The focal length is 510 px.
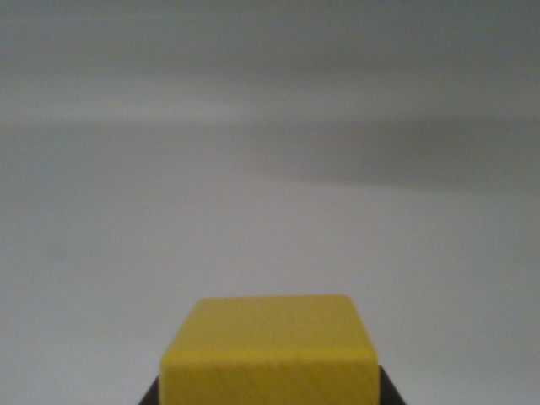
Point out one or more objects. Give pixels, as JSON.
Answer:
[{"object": "yellow cube", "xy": [270, 350]}]

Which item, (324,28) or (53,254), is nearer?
(324,28)

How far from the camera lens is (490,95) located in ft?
0.82

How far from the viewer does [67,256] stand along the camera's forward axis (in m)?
0.27

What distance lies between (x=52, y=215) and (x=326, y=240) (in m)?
0.14

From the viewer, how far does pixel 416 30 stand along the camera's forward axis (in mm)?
248

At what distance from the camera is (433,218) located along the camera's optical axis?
0.847 feet

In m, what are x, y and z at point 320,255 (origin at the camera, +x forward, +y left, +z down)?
(0.263, -0.024, 0.024)

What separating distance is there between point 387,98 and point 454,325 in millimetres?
119

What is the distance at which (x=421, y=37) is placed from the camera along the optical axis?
0.25m

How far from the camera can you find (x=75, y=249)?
0.27 metres

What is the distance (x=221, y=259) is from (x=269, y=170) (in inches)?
2.06

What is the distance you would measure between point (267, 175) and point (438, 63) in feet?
0.32

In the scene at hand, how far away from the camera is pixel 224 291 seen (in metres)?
0.27

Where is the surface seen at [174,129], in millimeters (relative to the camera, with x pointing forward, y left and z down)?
(260, 50, -40)

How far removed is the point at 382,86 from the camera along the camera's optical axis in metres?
0.25
